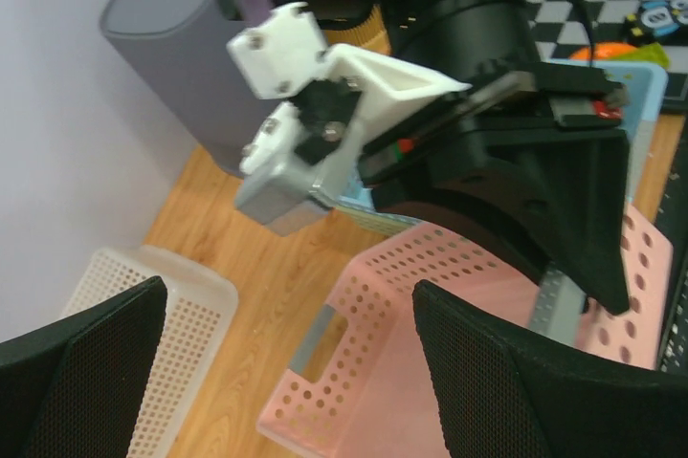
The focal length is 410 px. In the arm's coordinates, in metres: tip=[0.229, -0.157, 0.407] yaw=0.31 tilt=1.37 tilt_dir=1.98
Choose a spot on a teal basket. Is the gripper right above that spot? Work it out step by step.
Teal basket: at (644, 76)
Spot straight below the gripper: (448, 396)
Gap right in the picture ≈ 0.237 m
Gap up in the picture ≈ 0.267 m
Picture right, in the arm's axes = (cos(yaw), sin(yaw)) = (cos(0.31), sin(0.31)) = (0.952, 0.305)
Picture up, in the arm's axes = (-sin(yaw), cos(yaw)) = (-0.305, 0.952)
Move = gap right · picture right + gap up · picture up = 0.237 · (0.952, 0.305) + 0.267 · (-0.305, 0.952) = (0.144, 0.326) m
New position = tip + move = (0.229, -0.157) + (0.144, 0.326) = (0.373, 0.169) m
Distance to move = √(0.144² + 0.326²) = 0.356 m
Lined up (within 0.02 m)? 0.356 ≥ 0.02, so no
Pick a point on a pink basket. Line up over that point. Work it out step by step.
Pink basket: at (359, 415)
Spot straight below the gripper: (448, 396)
Gap right in the picture ≈ -0.081 m
Gap up in the picture ≈ -0.023 m
Picture right, in the arm's axes = (cos(yaw), sin(yaw)) = (cos(0.31), sin(0.31)) = (0.952, 0.305)
Picture up, in the arm's axes = (-sin(yaw), cos(yaw)) = (-0.305, 0.952)
Move = gap right · picture right + gap up · picture up = -0.081 · (0.952, 0.305) + (-0.023) · (-0.305, 0.952) = (-0.070, -0.047) m
New position = tip + move = (0.229, -0.157) + (-0.070, -0.047) = (0.159, -0.204) m
Distance to move = √((-0.070)² + (-0.047)²) = 0.084 m
Lined up to begin with (within 0.02 m)? 0.084 ≥ 0.02, so no
